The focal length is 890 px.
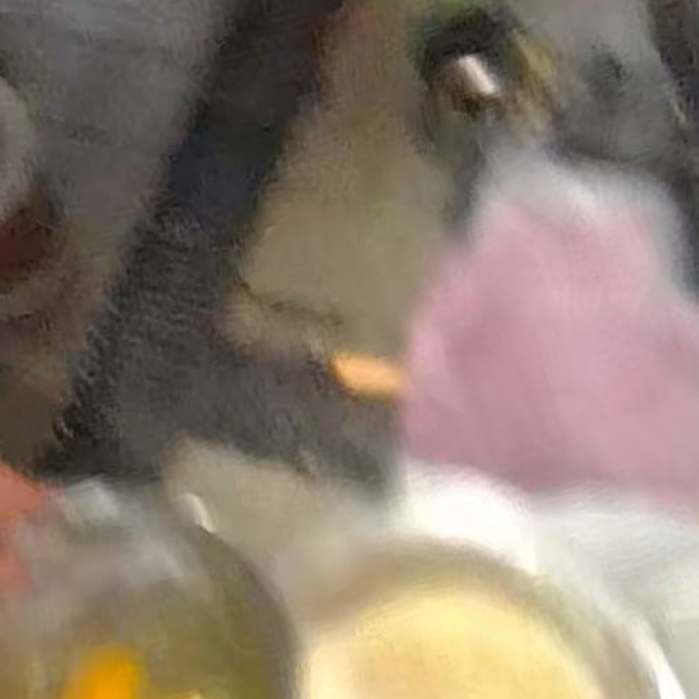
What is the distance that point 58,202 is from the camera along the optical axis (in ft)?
4.755

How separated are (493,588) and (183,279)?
1.050m

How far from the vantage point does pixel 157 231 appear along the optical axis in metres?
1.567

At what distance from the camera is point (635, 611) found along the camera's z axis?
620 mm

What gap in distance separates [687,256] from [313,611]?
1.624 feet

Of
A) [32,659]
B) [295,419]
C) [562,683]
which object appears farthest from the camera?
[295,419]

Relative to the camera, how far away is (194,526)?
46.7 centimetres

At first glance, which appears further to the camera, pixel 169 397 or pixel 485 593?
pixel 169 397

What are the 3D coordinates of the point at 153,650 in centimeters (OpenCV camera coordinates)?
(-10.4, 15.9, 46.5)

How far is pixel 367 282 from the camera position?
153.0 cm

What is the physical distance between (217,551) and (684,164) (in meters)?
0.611

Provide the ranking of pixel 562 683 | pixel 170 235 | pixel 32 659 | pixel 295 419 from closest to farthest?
1. pixel 32 659
2. pixel 562 683
3. pixel 295 419
4. pixel 170 235

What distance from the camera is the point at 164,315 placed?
1549 mm

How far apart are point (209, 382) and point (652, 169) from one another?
0.892 metres

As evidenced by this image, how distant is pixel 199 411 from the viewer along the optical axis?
5.028ft

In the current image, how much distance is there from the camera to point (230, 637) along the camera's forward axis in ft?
1.544

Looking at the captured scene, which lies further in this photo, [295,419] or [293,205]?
[293,205]

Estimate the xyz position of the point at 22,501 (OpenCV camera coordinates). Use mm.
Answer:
(-156, 73, 421)

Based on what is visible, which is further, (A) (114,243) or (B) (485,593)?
(A) (114,243)

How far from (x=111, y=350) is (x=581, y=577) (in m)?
1.076

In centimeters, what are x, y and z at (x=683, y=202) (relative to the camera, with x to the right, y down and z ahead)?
(32.1, -14.1, 86.1)

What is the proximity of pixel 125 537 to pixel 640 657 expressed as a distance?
0.371m

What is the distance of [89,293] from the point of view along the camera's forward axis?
5.016ft
